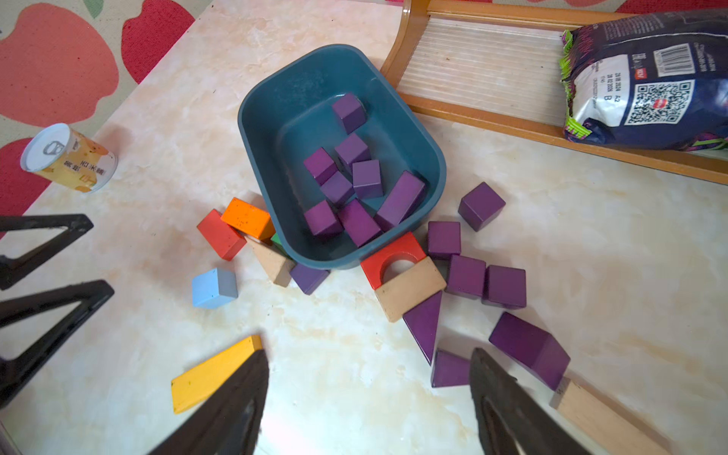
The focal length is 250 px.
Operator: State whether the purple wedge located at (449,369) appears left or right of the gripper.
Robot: Pretty sure it's right.
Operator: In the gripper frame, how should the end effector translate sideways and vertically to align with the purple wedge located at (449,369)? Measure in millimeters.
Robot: Go 65 mm to the right and 100 mm down.
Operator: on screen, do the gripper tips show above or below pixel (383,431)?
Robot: In the 2D image, the gripper tips are above pixel (383,431).
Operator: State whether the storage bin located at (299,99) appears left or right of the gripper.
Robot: Pretty sure it's left.
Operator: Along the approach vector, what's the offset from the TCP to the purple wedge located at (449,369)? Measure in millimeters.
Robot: I'd say 69 mm.
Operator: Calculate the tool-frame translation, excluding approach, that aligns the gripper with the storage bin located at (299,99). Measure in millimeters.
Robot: To line the gripper up with the storage bin located at (299,99) in its own frame, it should move 93 mm to the left and 71 mm up.
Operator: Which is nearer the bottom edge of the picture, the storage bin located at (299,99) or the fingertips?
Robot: The fingertips are closer to the bottom edge than the storage bin located at (299,99).
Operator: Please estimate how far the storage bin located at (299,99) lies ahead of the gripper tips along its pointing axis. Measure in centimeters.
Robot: Estimated 31.5 cm.
